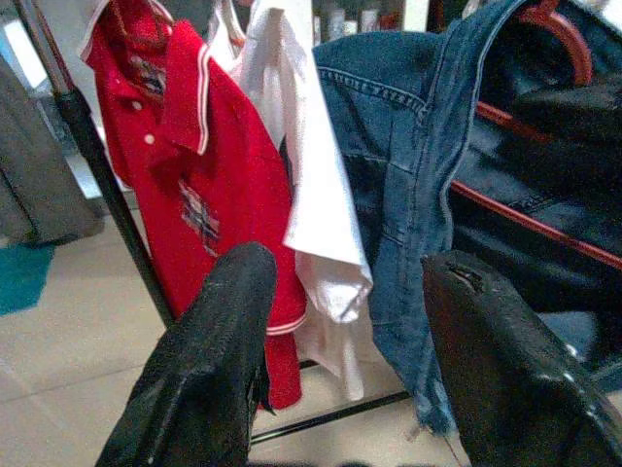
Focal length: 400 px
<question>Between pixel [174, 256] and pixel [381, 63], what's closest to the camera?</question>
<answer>Pixel [381, 63], it seems.</answer>
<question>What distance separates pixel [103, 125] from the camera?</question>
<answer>I'd estimate 0.493 meters.</answer>
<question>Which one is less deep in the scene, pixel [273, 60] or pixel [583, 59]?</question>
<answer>Pixel [583, 59] is closer to the camera.</answer>
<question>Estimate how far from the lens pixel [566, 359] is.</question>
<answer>Roughly 0.061 meters from the viewpoint.</answer>
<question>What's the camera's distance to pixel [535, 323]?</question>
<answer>0.067 meters.</answer>
